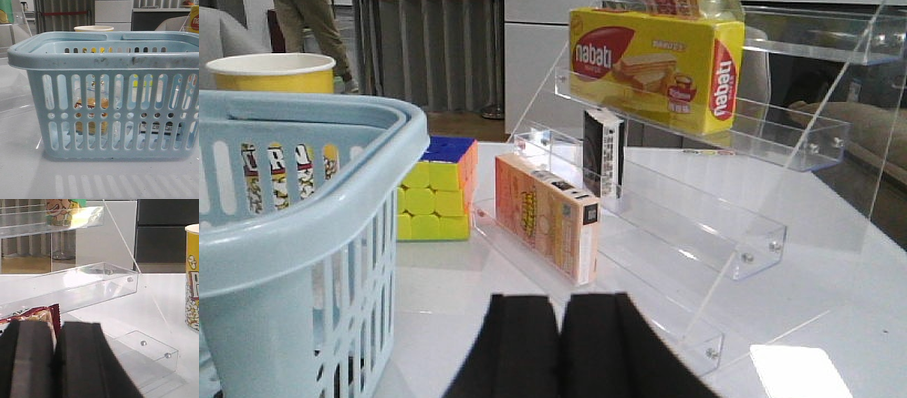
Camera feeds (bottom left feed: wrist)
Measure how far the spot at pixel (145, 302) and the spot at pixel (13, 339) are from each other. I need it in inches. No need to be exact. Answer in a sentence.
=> Measured in 3D, the distance from the spot at pixel (145, 302) to the spot at pixel (13, 339) is 27 inches.
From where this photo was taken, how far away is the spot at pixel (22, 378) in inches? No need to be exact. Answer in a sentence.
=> Along the camera's viewing axis, the spot at pixel (22, 378) is 3 inches out.
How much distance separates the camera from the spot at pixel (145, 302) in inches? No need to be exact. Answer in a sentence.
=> By my estimate, the spot at pixel (145, 302) is 30 inches from the camera.
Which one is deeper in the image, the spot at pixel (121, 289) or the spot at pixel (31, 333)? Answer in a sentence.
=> Measured from the camera, the farther of the spot at pixel (31, 333) and the spot at pixel (121, 289) is the spot at pixel (121, 289).
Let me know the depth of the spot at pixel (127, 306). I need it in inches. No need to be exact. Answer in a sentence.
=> The camera is separated from the spot at pixel (127, 306) by 29 inches.
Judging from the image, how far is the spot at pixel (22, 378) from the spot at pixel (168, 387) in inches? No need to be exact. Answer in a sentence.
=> The vector from the spot at pixel (22, 378) to the spot at pixel (168, 387) has a length of 17 inches.
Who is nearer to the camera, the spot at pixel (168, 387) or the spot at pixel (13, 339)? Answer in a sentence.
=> Comparing how far the spot at pixel (168, 387) and the spot at pixel (13, 339) are from the camera, the nearer is the spot at pixel (13, 339).
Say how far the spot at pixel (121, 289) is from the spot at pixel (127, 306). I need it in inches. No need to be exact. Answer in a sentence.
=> A straight line from the spot at pixel (121, 289) to the spot at pixel (127, 306) would be 9 inches long.
